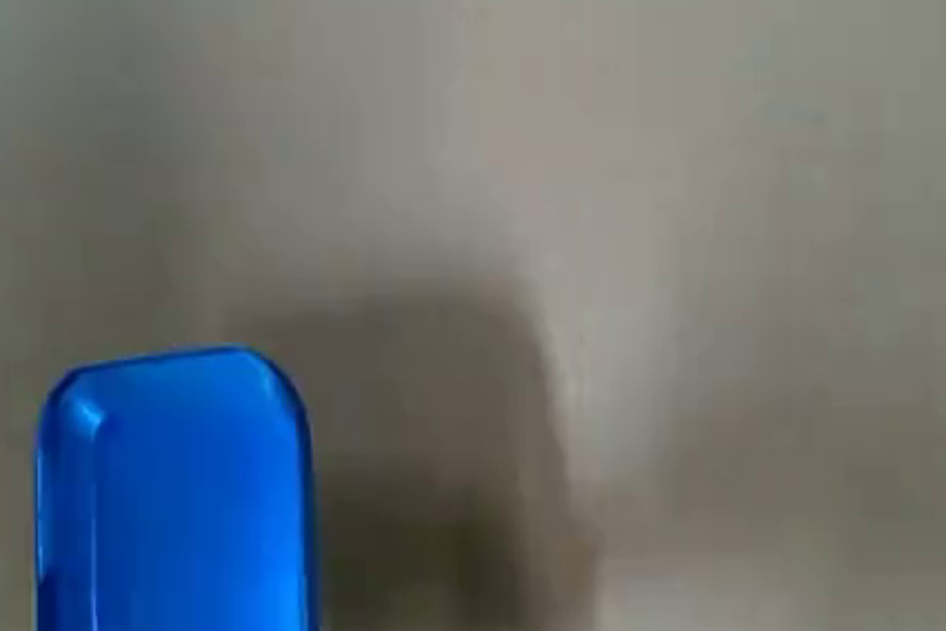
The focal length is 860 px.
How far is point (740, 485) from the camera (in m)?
0.161
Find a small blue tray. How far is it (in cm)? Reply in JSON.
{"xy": [176, 572], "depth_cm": 17.1}
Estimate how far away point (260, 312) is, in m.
0.219
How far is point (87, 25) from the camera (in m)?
0.240
